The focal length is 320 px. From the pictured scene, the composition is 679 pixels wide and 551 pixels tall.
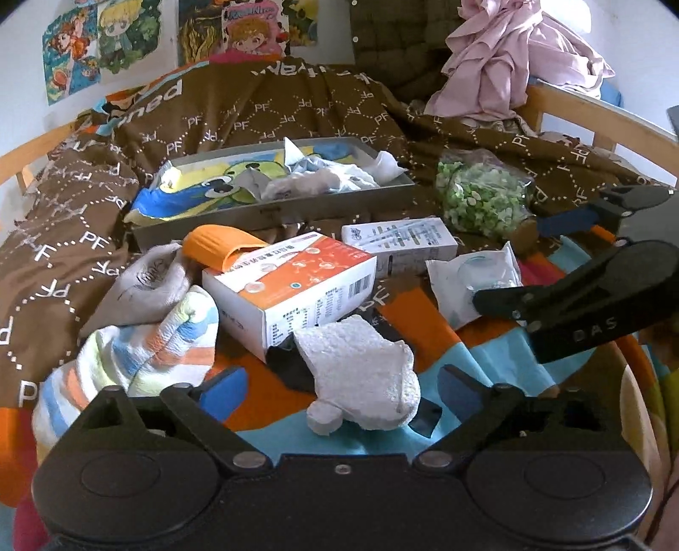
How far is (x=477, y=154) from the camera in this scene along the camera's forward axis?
37.7 centimetres

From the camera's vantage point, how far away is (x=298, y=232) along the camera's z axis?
35.1 centimetres

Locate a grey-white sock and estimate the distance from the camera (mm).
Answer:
(144, 284), 200 mm

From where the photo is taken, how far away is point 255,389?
189mm

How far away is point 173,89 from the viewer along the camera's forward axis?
56.2 centimetres

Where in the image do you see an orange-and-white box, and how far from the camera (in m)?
[293,284], 0.217 m

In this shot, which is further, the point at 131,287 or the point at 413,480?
the point at 131,287

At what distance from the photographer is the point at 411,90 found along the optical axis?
2.467 feet

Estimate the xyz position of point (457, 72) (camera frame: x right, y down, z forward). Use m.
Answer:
(0.246, -0.475, 0.533)

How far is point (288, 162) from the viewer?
1.269 ft

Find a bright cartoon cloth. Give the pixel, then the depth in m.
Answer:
(203, 186), 0.454 m

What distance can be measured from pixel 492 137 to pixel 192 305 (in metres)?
0.523

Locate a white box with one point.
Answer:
(399, 241)

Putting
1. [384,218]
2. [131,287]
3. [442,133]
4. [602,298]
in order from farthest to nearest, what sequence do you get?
[442,133] > [384,218] > [131,287] > [602,298]

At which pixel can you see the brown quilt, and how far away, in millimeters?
(85, 237), 263 millimeters

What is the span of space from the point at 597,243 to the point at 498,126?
35.8 cm

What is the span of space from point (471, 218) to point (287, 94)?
0.535 meters

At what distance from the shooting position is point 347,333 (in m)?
0.211

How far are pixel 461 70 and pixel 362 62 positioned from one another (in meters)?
0.401

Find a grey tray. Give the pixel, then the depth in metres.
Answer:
(271, 209), 0.341 metres

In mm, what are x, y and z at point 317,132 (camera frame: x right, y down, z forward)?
(-55, -329, 592)

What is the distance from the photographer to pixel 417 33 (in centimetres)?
66.4
